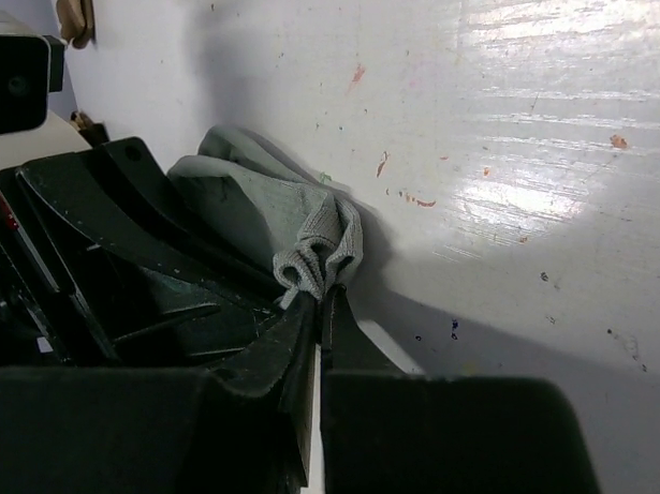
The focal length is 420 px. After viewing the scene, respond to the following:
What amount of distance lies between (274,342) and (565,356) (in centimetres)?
6.5

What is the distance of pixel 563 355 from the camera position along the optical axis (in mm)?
92

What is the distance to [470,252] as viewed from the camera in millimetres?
106

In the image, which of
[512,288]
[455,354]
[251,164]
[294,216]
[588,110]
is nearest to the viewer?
[588,110]

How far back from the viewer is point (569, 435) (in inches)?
1.21

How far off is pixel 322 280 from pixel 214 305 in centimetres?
5.3

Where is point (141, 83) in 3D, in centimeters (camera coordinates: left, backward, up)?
(13.7, -30.5, 11.9)

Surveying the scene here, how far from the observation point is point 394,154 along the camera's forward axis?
11.9 cm

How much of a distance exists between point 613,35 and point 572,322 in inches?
2.20

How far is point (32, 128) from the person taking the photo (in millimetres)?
184

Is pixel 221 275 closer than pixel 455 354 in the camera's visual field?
No

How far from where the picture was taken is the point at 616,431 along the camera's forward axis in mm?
87

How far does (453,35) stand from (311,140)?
67mm

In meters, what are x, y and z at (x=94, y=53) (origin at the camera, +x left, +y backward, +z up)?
(0.225, -0.403, 0.186)

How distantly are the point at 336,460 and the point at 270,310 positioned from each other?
0.13m

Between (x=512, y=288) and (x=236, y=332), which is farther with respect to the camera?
(x=236, y=332)

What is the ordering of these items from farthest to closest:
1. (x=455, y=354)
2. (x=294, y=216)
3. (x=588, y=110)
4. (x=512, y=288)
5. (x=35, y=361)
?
(x=35, y=361)
(x=294, y=216)
(x=455, y=354)
(x=512, y=288)
(x=588, y=110)

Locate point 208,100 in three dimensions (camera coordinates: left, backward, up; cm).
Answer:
(6.2, -21.5, 7.5)

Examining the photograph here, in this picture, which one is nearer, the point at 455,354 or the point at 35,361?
the point at 455,354

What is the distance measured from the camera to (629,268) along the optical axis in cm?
7.7

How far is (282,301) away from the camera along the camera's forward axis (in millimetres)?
158

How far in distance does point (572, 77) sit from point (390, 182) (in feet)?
0.18

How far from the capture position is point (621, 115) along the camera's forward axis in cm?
7.2
